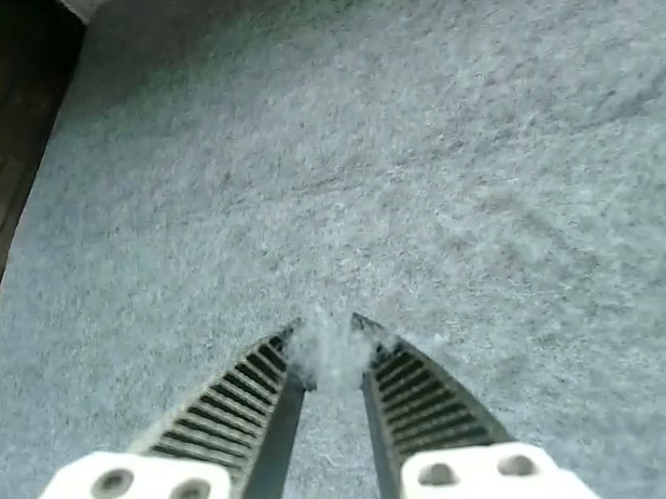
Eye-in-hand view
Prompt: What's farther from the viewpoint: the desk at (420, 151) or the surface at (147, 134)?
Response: surface at (147, 134)

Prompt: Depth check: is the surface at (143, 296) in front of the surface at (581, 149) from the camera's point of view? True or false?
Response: false

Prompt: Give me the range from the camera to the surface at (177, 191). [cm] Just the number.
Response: 38.2

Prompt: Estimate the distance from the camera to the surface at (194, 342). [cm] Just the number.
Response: 32.8

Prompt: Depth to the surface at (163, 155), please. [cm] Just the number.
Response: 40.4

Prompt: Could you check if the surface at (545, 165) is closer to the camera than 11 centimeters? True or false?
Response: false

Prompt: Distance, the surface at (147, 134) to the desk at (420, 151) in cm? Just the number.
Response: 25.9

